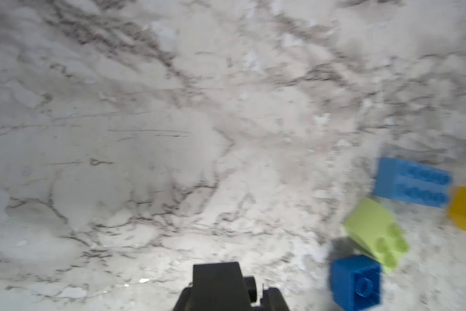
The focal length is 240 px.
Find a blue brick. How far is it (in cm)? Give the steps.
Position in the image: (408, 182)
Edge pixels: (409, 202), (417, 163)
Apparent size = √((417 − 409)² + (202 − 163)²) = 40 px
Actual size ≈ 3.1 cm
Depth = focal length × actual size ÷ apparent size = 240 × 3.1 ÷ 40 = 18.6 cm
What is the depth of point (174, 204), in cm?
15.6
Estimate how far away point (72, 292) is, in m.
0.140
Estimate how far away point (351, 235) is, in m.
0.201
